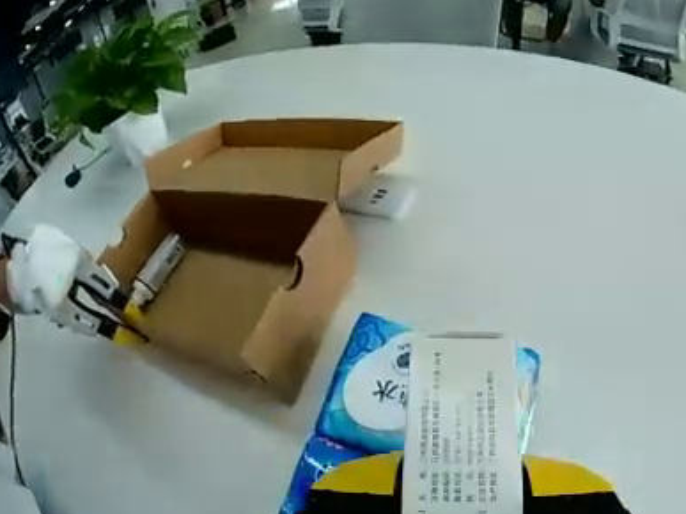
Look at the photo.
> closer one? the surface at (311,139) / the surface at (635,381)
the surface at (635,381)
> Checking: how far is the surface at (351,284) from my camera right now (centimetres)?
38.5 centimeters
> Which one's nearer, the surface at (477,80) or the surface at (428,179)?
the surface at (428,179)
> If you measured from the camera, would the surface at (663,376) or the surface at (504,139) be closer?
the surface at (663,376)
